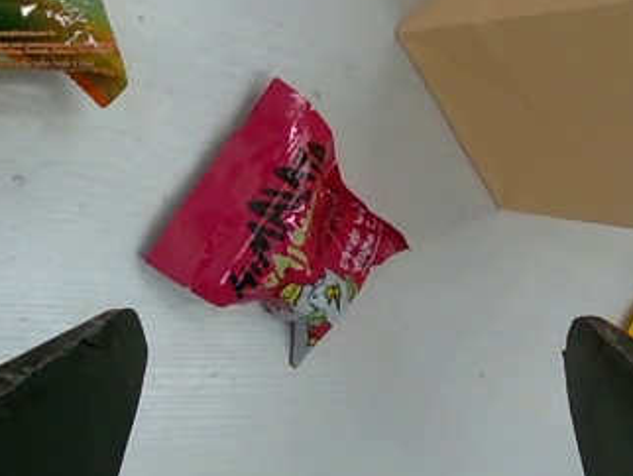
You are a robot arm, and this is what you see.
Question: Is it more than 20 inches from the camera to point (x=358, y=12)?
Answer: no

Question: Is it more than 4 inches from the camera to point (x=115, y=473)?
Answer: yes

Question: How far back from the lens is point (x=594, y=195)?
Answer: around 13.0 inches

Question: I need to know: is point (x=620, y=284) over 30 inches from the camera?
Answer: no

